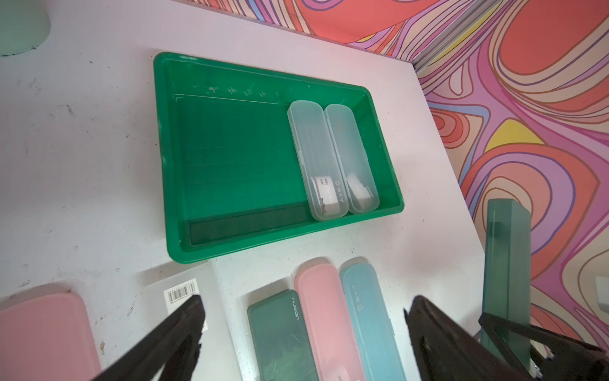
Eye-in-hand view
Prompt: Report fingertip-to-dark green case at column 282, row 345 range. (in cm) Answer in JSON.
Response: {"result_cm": 22.5}

